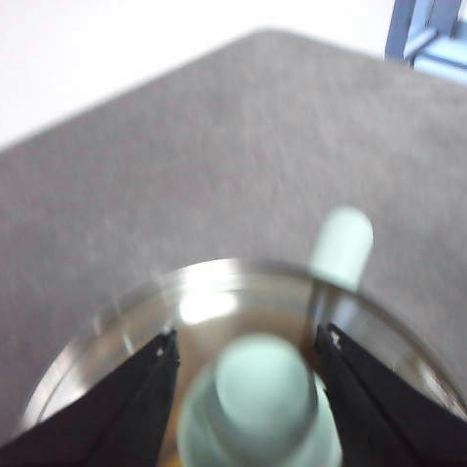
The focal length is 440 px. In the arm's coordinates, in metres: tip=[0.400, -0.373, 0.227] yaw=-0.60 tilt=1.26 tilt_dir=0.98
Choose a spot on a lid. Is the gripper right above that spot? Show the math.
Lid: at (127, 322)
Where the gripper would land: (254, 350)
Error right in the picture: about -0.054 m
Error up in the picture: about 0.044 m
Picture right, in the arm's axes = (cos(yaw), sin(yaw)) = (cos(-0.60), sin(-0.60)) = (0.825, -0.565)
Picture up, in the arm's axes = (-sin(yaw), cos(yaw)) = (0.565, 0.825)
Move = error right * picture right + error up * picture up = -0.054 * (0.825, -0.565) + 0.044 * (0.565, 0.825) = (-0.020, 0.067) m
New position = tip + move = (0.400, -0.373) + (-0.020, 0.067) = (0.380, -0.306) m
Length of the move = sqrt((-0.020)^2 + 0.067^2) = 0.070 m
Lined up (within 0.02 m)? 0.070 >= 0.02, so no
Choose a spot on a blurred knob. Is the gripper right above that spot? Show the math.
Blurred knob: at (258, 399)
Where the gripper would land: (254, 350)
Error right in the picture: about 0.000 m
Error up in the picture: about -0.013 m
Picture right, in the arm's axes = (cos(yaw), sin(yaw)) = (cos(-0.60), sin(-0.60)) = (0.825, -0.565)
Picture up, in the arm's axes = (-sin(yaw), cos(yaw)) = (0.565, 0.825)
Move = error right * picture right + error up * picture up = 0.000 * (0.825, -0.565) + (-0.013) * (0.565, 0.825) = (-0.007, -0.011) m
New position = tip + move = (0.400, -0.373) + (-0.007, -0.011) = (0.393, -0.384) m
Length of the move = sqrt((-0.007)^2 + (-0.011)^2) = 0.013 m
Lined up (within 0.02 m)? 0.013 < 0.02, so yes
